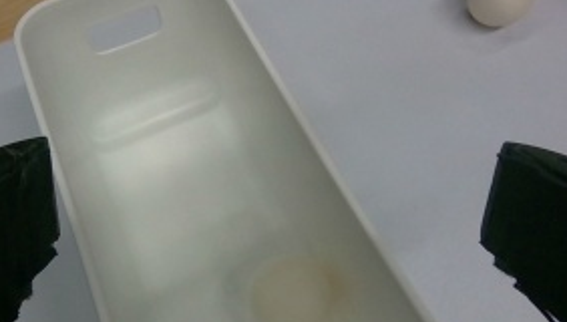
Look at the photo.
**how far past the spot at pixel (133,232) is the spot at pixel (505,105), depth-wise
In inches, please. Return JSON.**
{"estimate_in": 2.1}

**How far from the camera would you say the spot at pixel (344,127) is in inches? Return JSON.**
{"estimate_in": 11.0}

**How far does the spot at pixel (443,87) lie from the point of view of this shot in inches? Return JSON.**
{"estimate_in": 11.7}

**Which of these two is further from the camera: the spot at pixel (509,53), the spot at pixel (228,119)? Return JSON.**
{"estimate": "spot at pixel (509,53)"}

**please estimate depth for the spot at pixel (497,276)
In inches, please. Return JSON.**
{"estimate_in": 9.7}

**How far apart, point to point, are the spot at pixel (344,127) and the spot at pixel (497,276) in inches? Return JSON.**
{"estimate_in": 4.5}

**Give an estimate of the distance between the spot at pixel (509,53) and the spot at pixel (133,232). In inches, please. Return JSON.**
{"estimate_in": 10.7}

